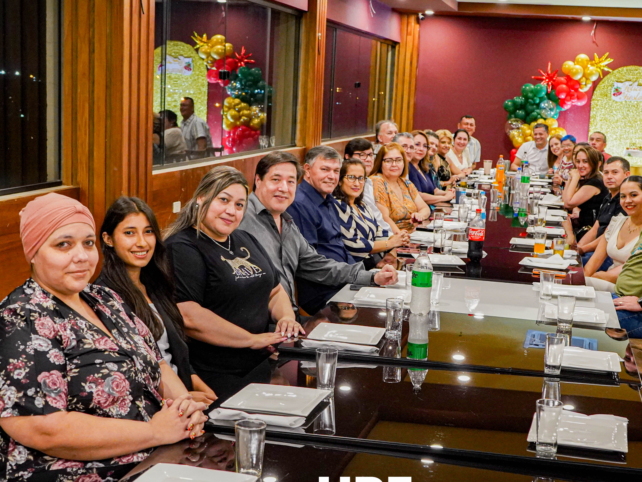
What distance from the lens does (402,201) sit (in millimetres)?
5977

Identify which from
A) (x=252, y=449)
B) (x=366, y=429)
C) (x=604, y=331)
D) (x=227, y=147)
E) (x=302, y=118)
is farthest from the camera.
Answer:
(x=302, y=118)

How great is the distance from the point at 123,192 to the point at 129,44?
852 mm

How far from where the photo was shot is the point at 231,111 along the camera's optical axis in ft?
23.5

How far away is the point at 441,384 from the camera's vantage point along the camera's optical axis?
2250mm

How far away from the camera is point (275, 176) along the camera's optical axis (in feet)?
11.7

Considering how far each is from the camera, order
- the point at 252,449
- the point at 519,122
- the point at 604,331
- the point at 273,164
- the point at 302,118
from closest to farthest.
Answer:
the point at 252,449
the point at 604,331
the point at 273,164
the point at 302,118
the point at 519,122

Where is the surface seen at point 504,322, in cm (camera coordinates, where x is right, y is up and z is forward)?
(66, -29, 298)

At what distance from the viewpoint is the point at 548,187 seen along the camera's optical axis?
8.64 metres

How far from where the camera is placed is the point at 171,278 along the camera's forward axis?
272 cm

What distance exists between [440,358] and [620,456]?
77 cm

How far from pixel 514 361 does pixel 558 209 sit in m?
4.60

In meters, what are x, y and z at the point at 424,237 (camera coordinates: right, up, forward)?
(0.61, 0.02, 4.91)

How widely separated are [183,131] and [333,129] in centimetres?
441

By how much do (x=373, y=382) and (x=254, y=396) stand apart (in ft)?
1.16

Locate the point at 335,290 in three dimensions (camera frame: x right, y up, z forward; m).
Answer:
(0.07, -0.23, 4.01)

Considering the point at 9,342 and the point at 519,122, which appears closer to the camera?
the point at 9,342

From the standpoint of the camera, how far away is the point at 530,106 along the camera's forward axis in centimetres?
1296

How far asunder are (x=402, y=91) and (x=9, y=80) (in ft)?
32.2

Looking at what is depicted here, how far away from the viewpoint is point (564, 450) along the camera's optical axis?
5.99ft

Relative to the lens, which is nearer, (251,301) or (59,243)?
(59,243)

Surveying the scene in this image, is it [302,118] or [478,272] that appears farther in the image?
[302,118]

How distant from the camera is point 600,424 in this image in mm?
1970
